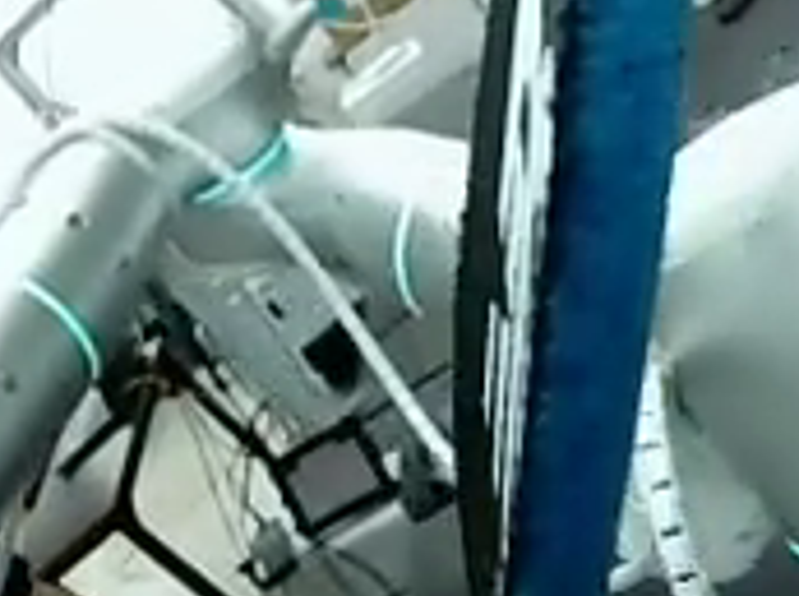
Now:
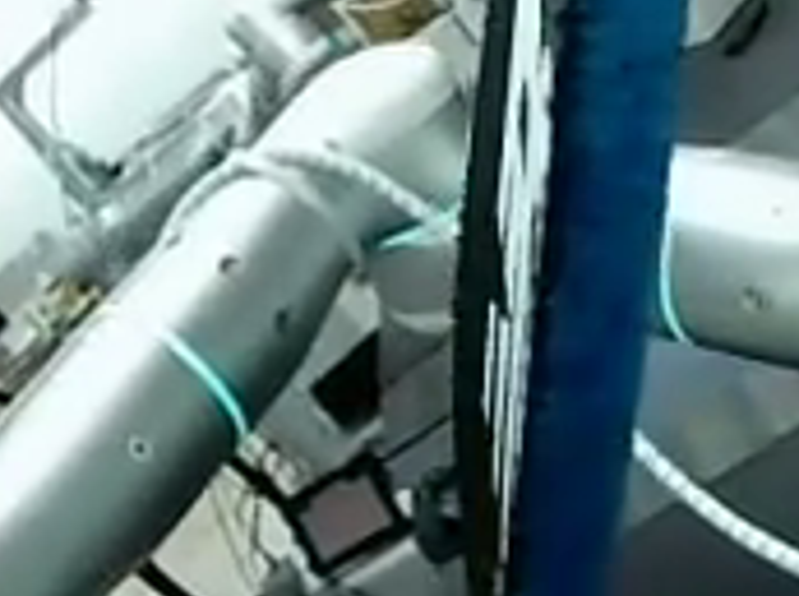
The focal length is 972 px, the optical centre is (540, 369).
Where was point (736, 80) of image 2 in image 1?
[729, 46]
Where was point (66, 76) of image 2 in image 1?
[60, 37]
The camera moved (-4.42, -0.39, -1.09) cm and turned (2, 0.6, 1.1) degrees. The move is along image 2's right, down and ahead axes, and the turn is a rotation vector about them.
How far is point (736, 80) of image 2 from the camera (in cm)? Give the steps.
Same point in image 1: (729, 46)
Lens distortion: too large to triangulate
Estimated depth ≈ 162.6 cm
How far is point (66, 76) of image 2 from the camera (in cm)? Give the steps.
Same point in image 1: (60, 37)
Lens distortion: too large to triangulate
Estimated depth ≈ 424.9 cm
